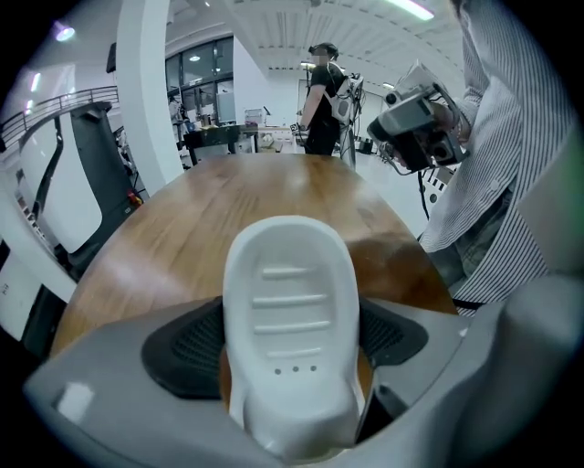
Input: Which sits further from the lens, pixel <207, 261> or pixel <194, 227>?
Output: Pixel <194, 227>
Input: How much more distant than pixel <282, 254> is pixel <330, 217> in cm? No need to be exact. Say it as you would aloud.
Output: Twelve centimetres
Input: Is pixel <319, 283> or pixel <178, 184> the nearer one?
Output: Pixel <319, 283>
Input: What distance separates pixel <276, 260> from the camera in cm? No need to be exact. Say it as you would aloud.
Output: Ten centimetres
